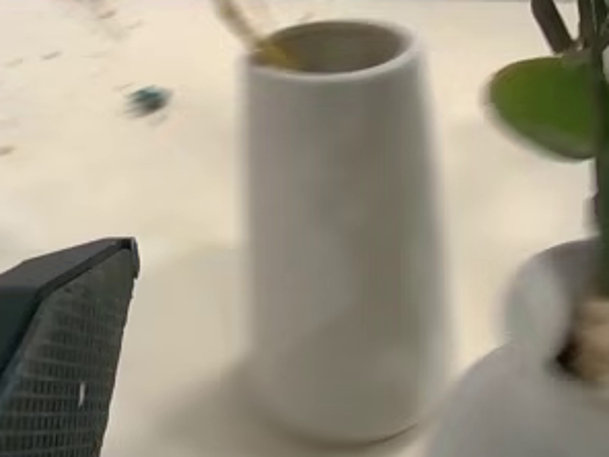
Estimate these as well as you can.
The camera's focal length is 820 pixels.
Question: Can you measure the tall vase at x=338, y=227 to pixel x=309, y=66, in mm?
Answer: roughly 57mm

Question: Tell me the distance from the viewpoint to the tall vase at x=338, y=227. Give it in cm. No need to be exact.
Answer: roughly 26cm

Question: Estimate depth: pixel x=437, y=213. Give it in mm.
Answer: roughly 284mm

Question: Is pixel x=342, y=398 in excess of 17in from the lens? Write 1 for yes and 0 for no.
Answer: 0

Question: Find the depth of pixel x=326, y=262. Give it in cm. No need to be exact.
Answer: roughly 27cm

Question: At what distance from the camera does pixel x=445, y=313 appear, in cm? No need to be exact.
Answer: roughly 30cm

